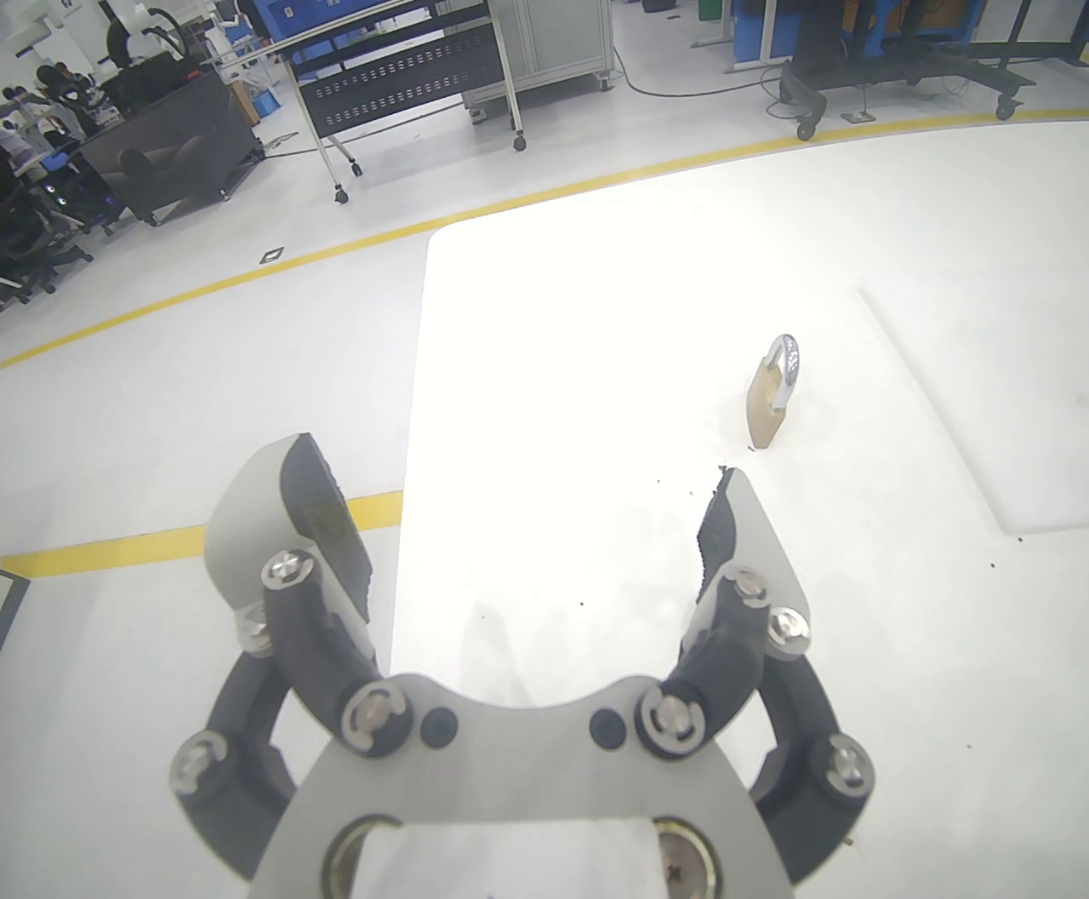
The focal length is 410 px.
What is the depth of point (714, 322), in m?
0.307
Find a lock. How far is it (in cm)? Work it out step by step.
Pixel: (770, 400)
Endpoints: (752, 446), (788, 334)
Size in pixels = sqrt((788 - 752)^2 + (446 - 334)^2) = 118 px
Real size ≈ 6.8 cm
Distance = focal length * real size / size in pixels = 410 * 6.8 / 118 = 23.6 cm
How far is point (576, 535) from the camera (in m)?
0.243
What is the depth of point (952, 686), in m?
0.166
